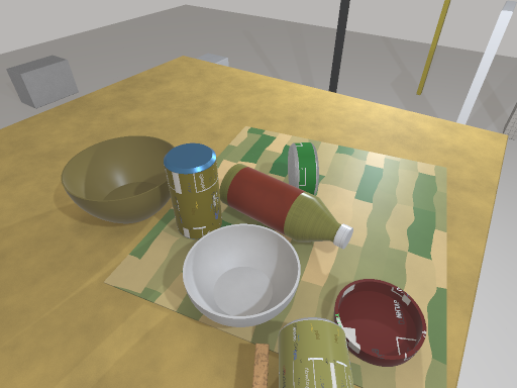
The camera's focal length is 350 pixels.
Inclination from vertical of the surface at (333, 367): 68 degrees
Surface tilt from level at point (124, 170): 56 degrees
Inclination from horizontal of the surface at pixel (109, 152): 77 degrees
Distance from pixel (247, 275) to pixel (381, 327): 16.4 centimeters
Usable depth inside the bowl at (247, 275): 4.7 centimeters
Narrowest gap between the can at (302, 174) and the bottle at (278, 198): 0.9 centimeters
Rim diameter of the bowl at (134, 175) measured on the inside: 15.9 centimeters
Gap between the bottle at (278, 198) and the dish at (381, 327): 4.5 centimeters
